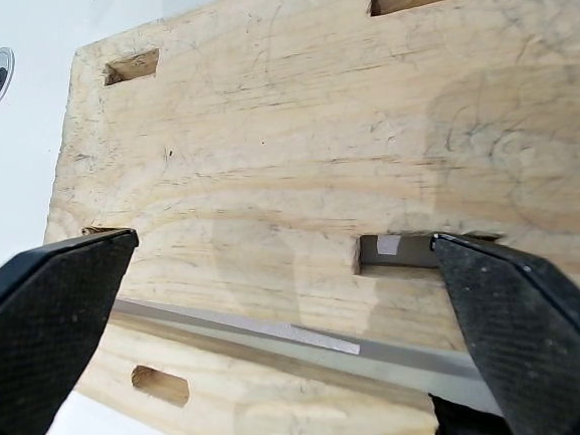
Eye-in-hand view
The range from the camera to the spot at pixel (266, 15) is 12.8 centimeters.
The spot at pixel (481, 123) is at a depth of 9.5 centimeters.
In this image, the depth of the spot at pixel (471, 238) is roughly 9.1 centimeters.
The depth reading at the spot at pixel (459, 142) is 9.6 centimeters.
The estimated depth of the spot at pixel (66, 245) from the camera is 7.5 centimeters.
